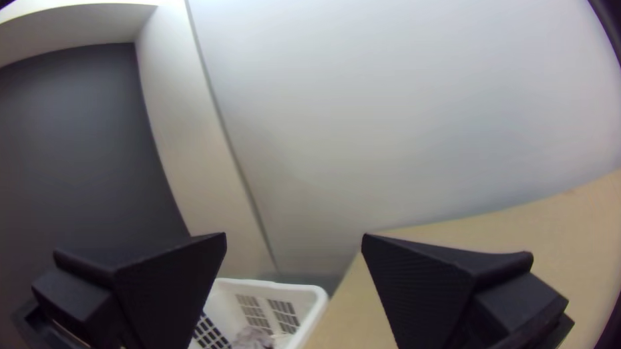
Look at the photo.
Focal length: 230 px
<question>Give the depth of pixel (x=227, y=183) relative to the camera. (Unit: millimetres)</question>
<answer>828 millimetres</answer>
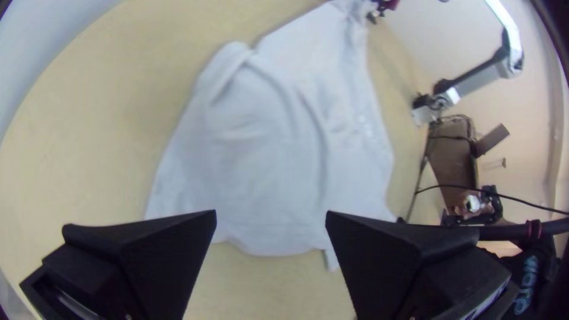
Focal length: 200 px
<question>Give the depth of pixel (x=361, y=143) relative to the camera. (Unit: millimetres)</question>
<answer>358 millimetres</answer>
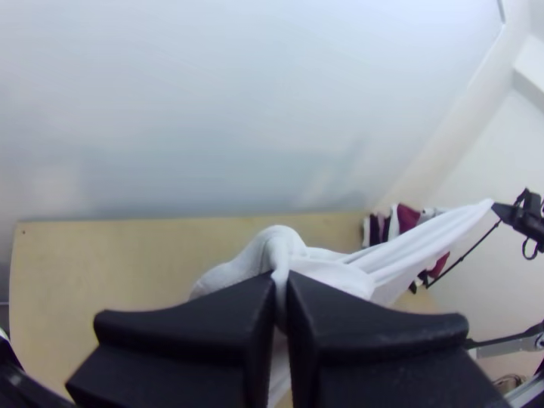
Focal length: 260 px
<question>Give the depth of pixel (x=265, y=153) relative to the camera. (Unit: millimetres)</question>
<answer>640 millimetres</answer>
